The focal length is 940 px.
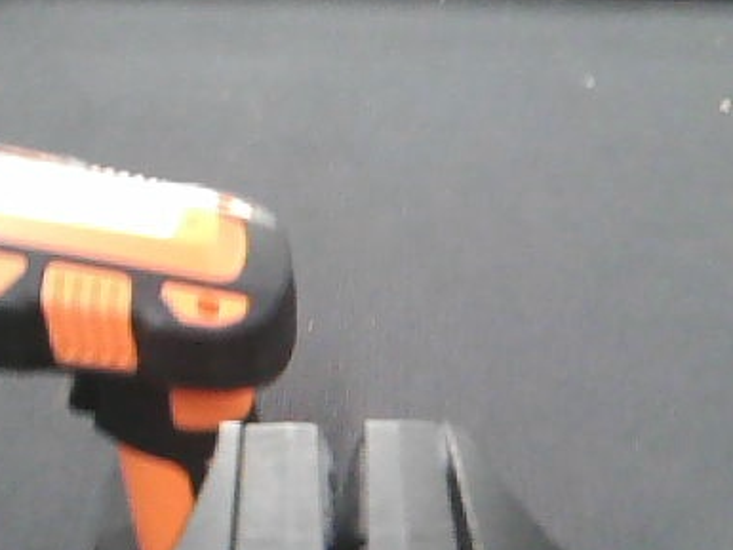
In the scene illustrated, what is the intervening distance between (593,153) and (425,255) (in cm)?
16.2

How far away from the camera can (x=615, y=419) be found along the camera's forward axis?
0.429m

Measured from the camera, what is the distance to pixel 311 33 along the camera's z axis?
779 mm

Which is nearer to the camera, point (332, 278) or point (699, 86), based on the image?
point (332, 278)

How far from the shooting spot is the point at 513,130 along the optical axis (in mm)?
646

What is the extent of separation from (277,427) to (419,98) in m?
0.591

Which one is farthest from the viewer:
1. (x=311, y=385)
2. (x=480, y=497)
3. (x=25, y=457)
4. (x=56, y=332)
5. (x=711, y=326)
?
(x=711, y=326)

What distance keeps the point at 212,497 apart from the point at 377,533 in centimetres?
1.8

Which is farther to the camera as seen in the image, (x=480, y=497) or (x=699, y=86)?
(x=699, y=86)

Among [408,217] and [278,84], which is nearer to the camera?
[408,217]

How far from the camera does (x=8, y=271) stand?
0.232 metres

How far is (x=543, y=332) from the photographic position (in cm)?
47.7

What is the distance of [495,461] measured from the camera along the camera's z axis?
409 mm

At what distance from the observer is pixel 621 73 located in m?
0.714

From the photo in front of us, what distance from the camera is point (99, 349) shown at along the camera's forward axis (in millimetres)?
241

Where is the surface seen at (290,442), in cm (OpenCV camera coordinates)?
(-0.9, 2.0, 11.2)

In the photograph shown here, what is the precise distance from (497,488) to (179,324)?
149 mm

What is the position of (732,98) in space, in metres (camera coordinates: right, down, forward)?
(0.261, -0.127, 0.679)

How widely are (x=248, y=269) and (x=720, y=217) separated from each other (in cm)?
38.8

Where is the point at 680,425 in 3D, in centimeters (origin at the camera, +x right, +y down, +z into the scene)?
(13.9, 6.6, 42.7)

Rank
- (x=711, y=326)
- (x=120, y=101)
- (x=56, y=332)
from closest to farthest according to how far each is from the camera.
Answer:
(x=56, y=332)
(x=711, y=326)
(x=120, y=101)

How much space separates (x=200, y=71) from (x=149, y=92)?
0.049 m

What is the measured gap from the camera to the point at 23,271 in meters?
0.233
